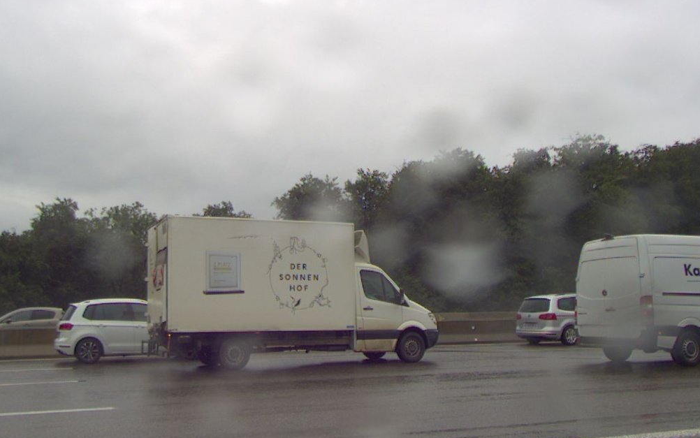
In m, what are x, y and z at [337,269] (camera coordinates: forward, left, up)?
(15.35, 0.31, -1.08)

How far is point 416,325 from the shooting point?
16.3 m

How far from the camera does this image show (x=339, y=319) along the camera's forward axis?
15.6 meters

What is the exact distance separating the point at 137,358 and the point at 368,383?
5910 millimetres

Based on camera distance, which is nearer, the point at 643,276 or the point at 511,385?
the point at 511,385

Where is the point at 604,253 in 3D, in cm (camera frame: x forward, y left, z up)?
(1495, -517, -71)

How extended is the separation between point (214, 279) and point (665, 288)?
9.14 metres

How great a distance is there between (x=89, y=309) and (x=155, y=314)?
160 inches

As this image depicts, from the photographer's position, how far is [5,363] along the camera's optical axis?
1821 centimetres

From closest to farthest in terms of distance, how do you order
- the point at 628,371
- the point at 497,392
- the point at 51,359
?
the point at 497,392 → the point at 628,371 → the point at 51,359

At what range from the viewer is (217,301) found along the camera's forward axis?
1400 centimetres

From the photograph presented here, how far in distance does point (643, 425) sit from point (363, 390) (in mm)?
5623

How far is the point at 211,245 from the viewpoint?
14084mm

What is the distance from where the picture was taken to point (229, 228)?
14.3m

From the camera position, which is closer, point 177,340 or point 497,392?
point 497,392

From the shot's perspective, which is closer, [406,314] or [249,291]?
[249,291]

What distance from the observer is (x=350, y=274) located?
15.7 meters

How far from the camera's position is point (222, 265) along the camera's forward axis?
46.4 ft

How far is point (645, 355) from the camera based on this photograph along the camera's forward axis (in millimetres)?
14375

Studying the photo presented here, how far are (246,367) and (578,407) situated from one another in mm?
7067

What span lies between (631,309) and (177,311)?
904 cm

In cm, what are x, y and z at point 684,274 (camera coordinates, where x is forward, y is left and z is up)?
(1509, -677, -112)

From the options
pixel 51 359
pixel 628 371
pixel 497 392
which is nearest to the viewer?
pixel 497 392
